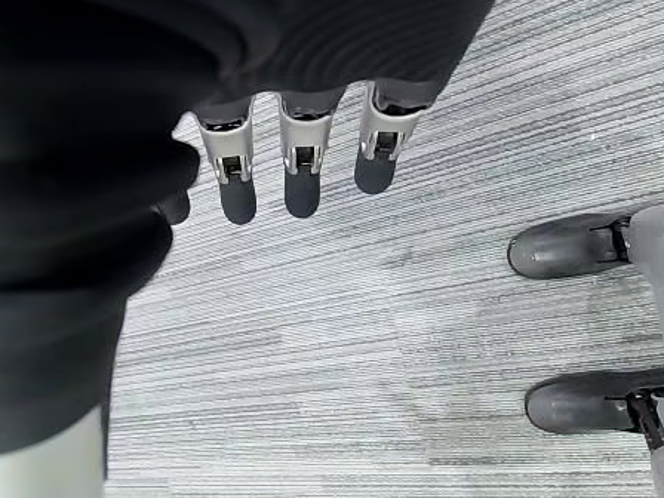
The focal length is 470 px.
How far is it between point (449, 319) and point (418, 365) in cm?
8.1

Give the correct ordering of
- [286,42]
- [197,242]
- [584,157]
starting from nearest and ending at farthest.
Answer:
[286,42] → [584,157] → [197,242]

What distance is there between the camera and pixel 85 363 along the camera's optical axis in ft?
0.203

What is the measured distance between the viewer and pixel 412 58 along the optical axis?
95mm

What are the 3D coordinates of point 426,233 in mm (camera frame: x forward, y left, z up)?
(648, -122, 21)

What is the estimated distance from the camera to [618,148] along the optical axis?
1.895ft

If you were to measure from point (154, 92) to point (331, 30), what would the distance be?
0.035m

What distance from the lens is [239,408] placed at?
803mm

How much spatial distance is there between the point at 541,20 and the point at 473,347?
15.97 inches

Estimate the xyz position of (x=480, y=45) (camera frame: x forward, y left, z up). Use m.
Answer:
(0.594, -0.177, 0.247)

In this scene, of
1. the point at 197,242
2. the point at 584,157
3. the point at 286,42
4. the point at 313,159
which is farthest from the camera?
the point at 197,242

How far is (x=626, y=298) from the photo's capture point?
0.599 m

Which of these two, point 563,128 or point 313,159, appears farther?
point 563,128

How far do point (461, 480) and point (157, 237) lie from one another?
2.389ft

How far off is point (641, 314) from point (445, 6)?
0.621 meters

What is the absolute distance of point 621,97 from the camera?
0.569 metres

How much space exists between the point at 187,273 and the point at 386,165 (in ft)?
2.222

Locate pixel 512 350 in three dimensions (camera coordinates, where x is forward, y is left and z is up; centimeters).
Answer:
(64.4, -22.5, -12.9)

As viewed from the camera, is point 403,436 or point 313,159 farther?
point 403,436

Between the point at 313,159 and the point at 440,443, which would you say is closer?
the point at 313,159

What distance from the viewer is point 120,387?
916 mm

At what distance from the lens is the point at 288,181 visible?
6.69 inches

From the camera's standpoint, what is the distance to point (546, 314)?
0.626 metres
